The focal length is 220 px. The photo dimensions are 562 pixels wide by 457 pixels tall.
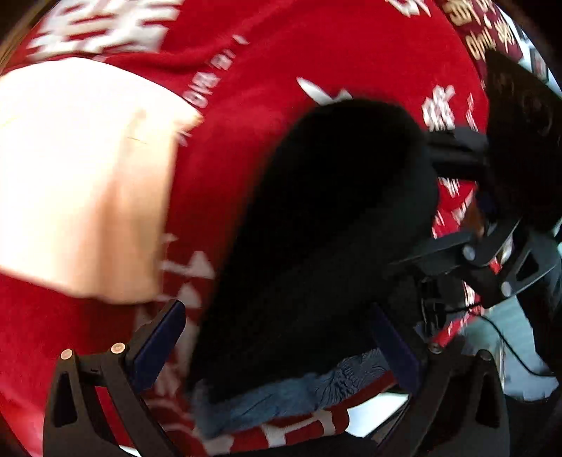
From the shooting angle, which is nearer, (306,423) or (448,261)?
(448,261)

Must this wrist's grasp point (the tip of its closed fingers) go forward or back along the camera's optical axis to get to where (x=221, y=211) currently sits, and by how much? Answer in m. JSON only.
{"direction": "forward", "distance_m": 0.063}

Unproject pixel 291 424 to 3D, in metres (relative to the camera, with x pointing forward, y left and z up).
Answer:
(0.135, -0.013, -0.157)

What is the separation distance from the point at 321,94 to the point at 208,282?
394mm

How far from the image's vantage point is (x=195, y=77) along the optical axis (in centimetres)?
27.5

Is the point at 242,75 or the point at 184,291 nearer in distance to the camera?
the point at 184,291

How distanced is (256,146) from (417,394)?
10.95 inches

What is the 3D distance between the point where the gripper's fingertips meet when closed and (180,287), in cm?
7.3

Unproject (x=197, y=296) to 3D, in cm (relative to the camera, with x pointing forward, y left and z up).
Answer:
(15.0, 5.9, -4.2)

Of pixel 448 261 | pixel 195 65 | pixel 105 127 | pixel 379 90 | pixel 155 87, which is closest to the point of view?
pixel 448 261

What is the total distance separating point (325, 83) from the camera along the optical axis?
330 mm

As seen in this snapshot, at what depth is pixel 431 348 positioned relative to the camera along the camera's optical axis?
59 millimetres

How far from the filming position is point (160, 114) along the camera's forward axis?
20.1 centimetres

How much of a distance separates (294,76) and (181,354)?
43.7cm

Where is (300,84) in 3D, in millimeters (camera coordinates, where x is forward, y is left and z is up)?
(329, -45, 290)

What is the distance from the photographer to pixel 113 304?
0.113 metres

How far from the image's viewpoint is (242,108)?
297 mm

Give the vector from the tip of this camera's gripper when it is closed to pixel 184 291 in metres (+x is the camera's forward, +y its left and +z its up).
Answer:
(0.017, 0.068, -0.004)

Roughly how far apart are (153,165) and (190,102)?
0.174 metres

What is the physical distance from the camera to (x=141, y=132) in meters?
0.169

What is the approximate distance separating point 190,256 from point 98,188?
3.74 inches

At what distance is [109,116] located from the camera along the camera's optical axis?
0.134 m

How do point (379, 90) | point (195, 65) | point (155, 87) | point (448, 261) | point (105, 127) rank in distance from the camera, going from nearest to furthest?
point (448, 261) < point (105, 127) < point (155, 87) < point (195, 65) < point (379, 90)

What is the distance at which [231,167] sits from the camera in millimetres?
223

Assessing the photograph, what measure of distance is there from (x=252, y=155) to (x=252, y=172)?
0.031 metres

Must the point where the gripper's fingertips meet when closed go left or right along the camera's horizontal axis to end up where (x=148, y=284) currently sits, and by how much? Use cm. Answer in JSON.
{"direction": "left", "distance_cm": 9.2}

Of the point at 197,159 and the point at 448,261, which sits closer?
the point at 448,261
